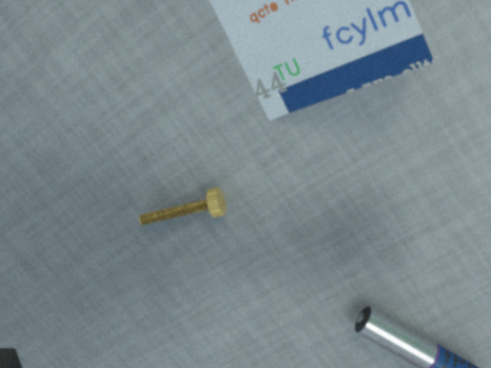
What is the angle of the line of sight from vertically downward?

Approximately 22 degrees

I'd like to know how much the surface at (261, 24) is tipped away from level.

Approximately 26 degrees

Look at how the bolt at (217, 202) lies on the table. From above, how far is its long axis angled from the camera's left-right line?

Approximately 17 degrees

